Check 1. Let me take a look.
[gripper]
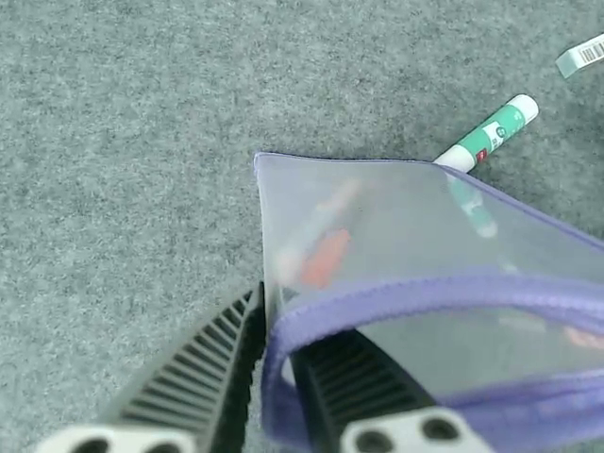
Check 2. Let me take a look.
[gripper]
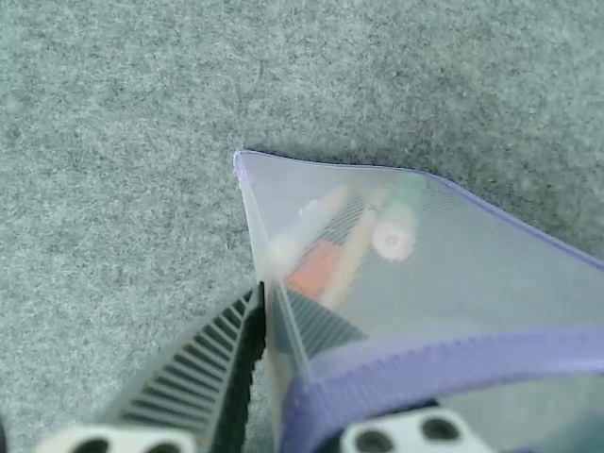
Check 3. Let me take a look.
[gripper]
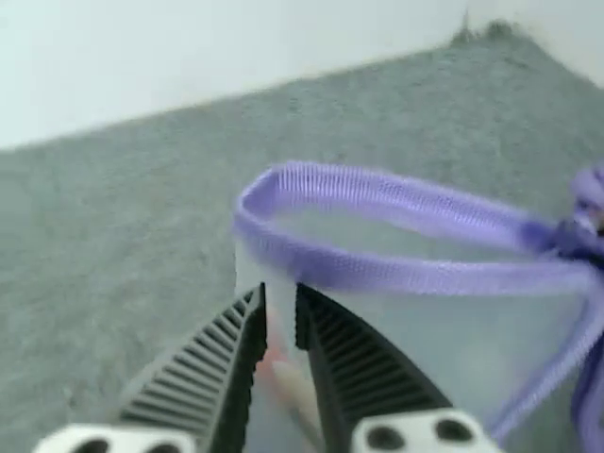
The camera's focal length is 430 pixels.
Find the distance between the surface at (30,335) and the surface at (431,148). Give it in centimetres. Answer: 41.6
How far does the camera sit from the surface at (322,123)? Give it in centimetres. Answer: 49.4
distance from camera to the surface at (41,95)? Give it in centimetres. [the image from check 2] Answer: 26.1
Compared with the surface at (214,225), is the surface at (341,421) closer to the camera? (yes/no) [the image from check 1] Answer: Yes
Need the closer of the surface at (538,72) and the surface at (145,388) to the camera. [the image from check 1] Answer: surface at (145,388)
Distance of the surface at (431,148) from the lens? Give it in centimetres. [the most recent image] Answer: 47.9
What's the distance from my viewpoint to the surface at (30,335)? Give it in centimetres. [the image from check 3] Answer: 30.6
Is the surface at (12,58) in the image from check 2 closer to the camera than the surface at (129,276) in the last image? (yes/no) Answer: Yes
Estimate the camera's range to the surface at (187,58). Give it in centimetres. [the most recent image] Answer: 45.8
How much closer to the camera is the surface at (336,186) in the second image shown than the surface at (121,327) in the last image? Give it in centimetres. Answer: 6.5
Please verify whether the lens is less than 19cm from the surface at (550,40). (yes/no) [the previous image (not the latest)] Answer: No
